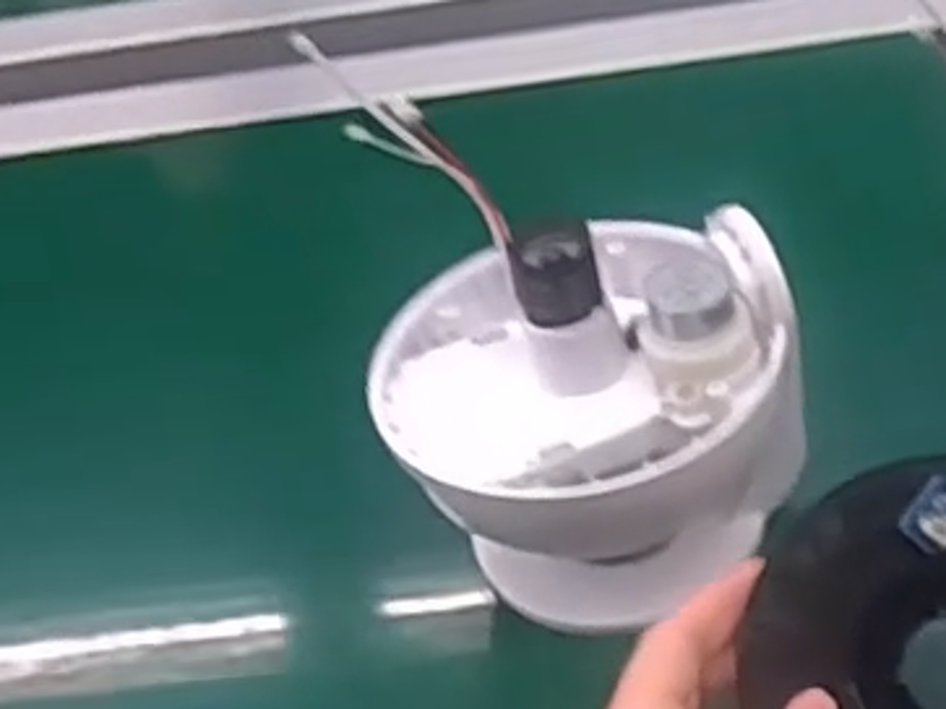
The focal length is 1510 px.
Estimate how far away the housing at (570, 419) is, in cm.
45.4
